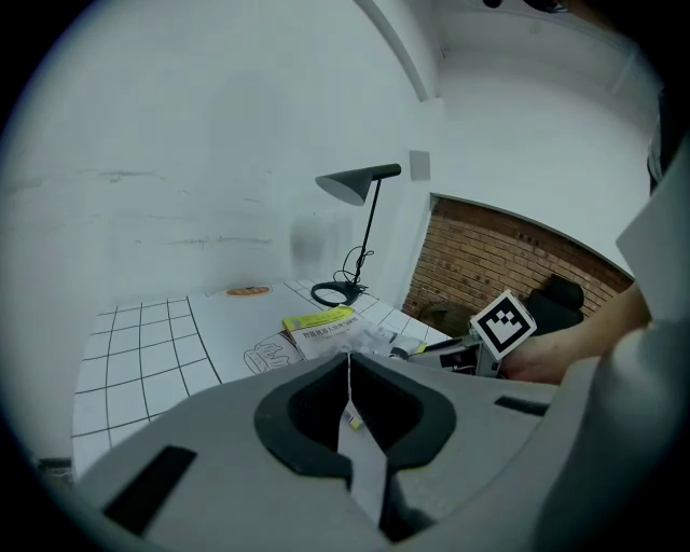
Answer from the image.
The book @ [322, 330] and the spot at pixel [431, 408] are 32.6 cm apart.
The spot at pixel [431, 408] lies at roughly 4.4 cm from the camera.
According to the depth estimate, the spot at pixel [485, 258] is 102.5 cm from the camera.
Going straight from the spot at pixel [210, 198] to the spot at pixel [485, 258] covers 158.4 cm.
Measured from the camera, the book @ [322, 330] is 35.1 cm away.
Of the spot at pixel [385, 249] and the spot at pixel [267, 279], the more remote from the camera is the spot at pixel [385, 249].
